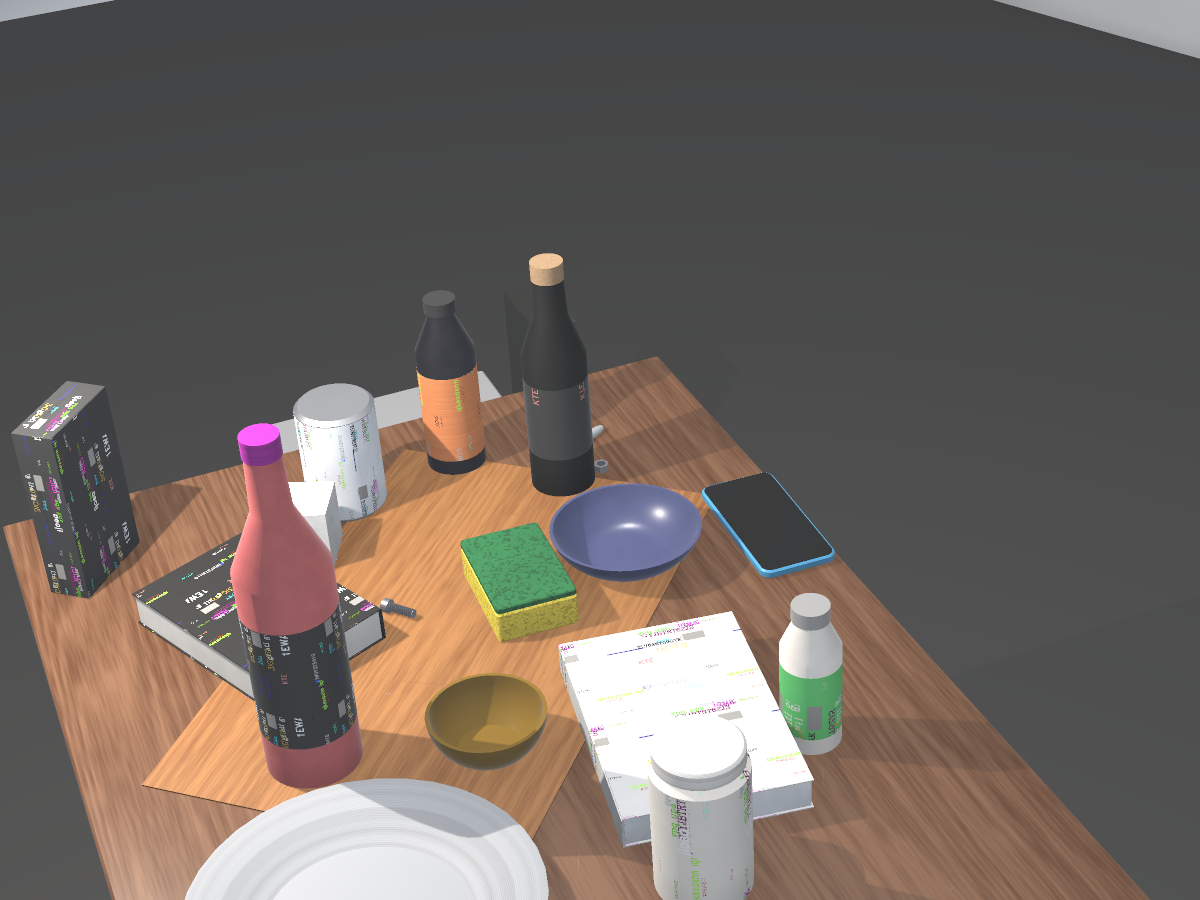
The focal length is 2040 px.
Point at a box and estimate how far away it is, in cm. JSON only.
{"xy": [76, 488], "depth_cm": 176.5}
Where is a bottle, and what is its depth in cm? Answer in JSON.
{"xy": [449, 389], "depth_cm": 189.1}
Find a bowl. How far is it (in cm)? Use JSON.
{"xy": [486, 720], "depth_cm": 162.5}
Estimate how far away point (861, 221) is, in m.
4.436
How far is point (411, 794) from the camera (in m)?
1.540
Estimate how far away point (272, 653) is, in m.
1.509
